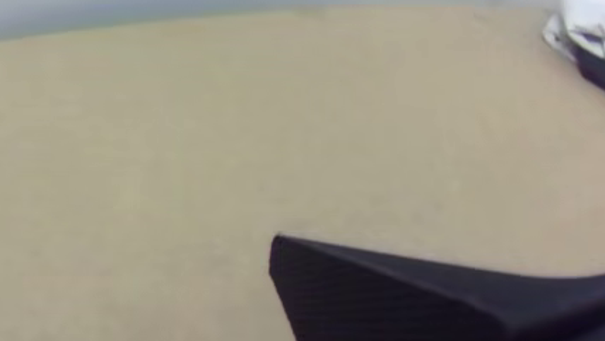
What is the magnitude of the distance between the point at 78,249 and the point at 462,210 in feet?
0.958

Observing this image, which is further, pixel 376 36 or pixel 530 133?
pixel 376 36

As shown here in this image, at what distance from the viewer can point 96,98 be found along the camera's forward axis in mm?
397

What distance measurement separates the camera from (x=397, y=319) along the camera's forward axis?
75mm

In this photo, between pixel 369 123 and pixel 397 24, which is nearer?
pixel 369 123

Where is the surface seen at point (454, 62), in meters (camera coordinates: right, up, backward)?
(0.194, 0.122, -0.573)

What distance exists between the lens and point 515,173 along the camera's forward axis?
0.437m

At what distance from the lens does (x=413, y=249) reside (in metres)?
0.345

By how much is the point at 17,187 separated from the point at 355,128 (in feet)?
0.940

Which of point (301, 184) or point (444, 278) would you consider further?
point (301, 184)

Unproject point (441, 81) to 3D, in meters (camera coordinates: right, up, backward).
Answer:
(0.162, 0.093, -0.532)

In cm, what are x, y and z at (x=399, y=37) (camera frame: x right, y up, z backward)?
(12.9, 15.9, -59.3)

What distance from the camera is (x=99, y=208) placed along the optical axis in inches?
12.24

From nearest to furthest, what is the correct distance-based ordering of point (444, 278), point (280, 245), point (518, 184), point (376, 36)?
point (444, 278), point (280, 245), point (518, 184), point (376, 36)

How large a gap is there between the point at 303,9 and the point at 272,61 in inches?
5.91

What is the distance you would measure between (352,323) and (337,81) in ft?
1.378

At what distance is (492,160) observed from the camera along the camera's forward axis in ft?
1.457

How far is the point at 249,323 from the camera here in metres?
0.275

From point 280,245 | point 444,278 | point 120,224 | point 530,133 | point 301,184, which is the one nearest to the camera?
point 444,278

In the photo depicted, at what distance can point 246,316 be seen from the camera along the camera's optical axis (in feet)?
0.913

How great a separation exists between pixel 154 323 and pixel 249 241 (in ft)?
0.283

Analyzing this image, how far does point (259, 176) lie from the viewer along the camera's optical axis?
1.206 ft

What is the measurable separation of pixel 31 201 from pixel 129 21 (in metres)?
0.310
